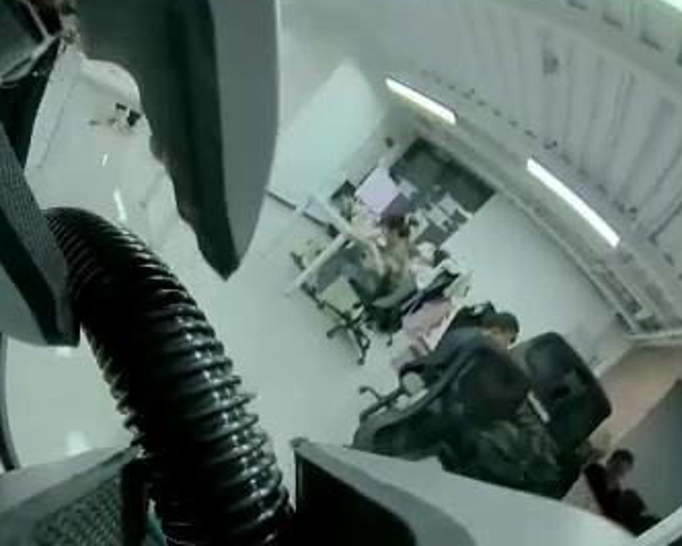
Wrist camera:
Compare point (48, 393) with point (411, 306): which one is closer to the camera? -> point (48, 393)
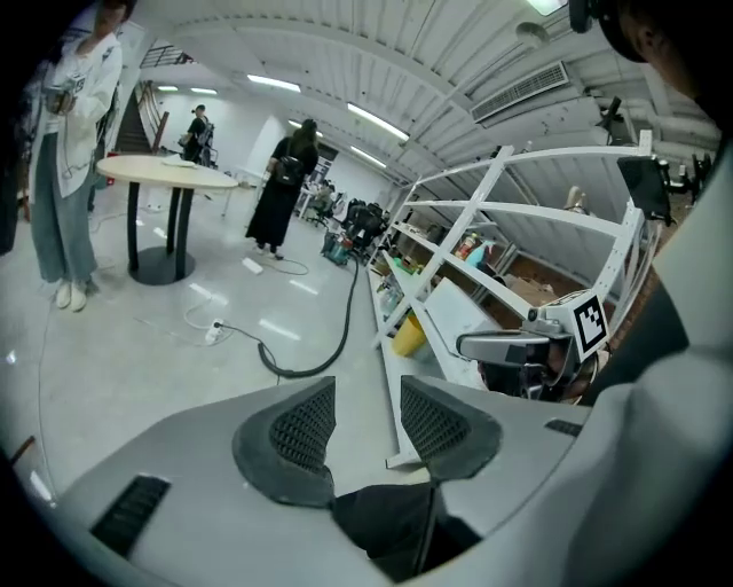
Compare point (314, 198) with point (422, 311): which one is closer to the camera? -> point (422, 311)
